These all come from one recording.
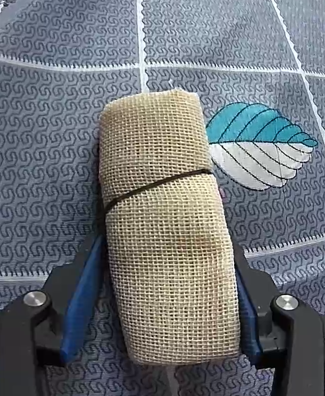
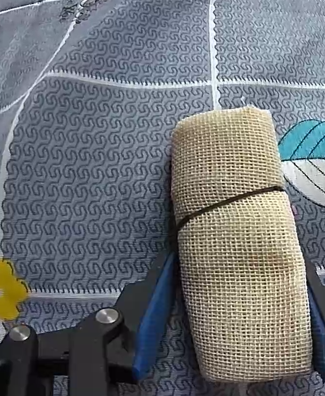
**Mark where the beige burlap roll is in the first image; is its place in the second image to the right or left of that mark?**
right

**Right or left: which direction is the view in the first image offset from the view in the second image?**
right

